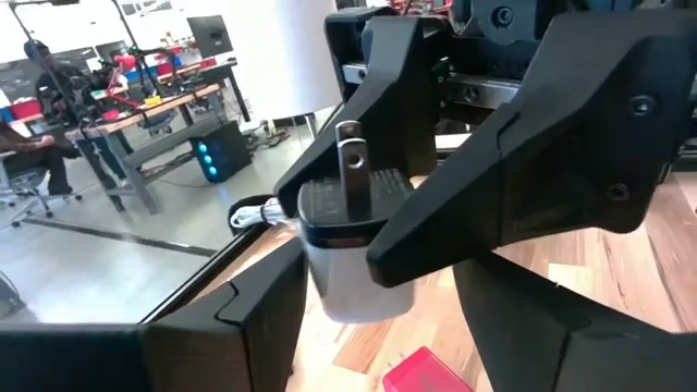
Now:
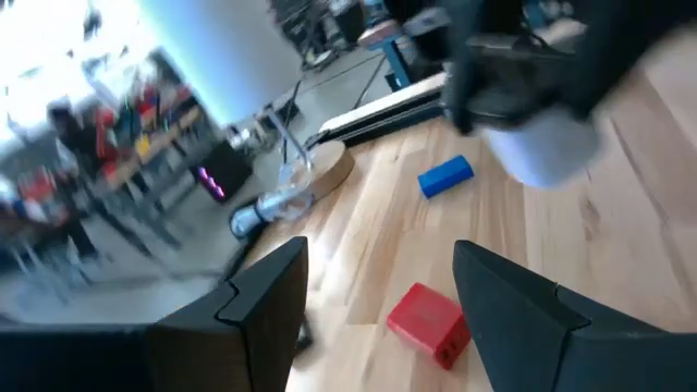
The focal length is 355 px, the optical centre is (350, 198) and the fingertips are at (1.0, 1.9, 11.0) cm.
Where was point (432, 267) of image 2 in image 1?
[438, 330]
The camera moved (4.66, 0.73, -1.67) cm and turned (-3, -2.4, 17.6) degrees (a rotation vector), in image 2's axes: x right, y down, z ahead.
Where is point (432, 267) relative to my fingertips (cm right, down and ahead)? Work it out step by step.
Same point in image 1: (438, 330)
Lens distortion: small
With the camera's turn undone = (438, 330) rotated by (3, 2.4, -17.6) degrees = (485, 276)
Parallax in x = 485 - 432 = 53 px
Pixels from centre = 485 - 350 = 135 px
Depth = (focal length * move right - pixels from centre * move ahead) / parallax = (355 * 4.66 - 135 * (-1.67)) / 53 = (1654.3 - (-225.45)) / 53 = 1879.75 / 53 = 35.5 cm
Right of the camera = (x - centre x) * depth / focal length = (432 - 350) * 35.5 / 355 = 8.2 cm
Down from the camera = (y - centre y) * depth / focal length = (267 - 198) * 35.5 / 355 = 6.9 cm
Offset = (right, down, depth) - fingertips = (8.2, 6.9, 35.5) - (1.0, 1.9, 11.0) = (7.2, 5.0, 24.5) cm
Would the fingertips close on that exact spot? no
